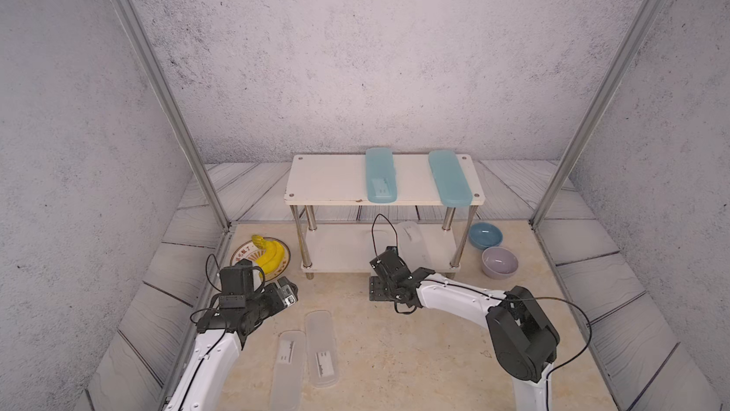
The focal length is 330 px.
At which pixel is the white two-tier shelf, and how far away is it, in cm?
(337, 229), 112.7 cm
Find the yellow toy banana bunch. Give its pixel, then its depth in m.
(271, 256), 1.065 m
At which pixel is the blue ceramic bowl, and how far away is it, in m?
(483, 236), 1.169 m
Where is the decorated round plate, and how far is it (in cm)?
(247, 250), 114.5 cm
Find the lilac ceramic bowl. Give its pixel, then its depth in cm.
(498, 263), 108.1 cm
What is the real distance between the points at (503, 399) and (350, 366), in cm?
39.8
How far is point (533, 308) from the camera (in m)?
0.543
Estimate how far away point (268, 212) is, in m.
1.245
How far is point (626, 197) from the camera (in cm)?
85.1
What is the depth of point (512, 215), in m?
1.261
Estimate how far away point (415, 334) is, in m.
0.947
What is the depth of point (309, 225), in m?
1.114
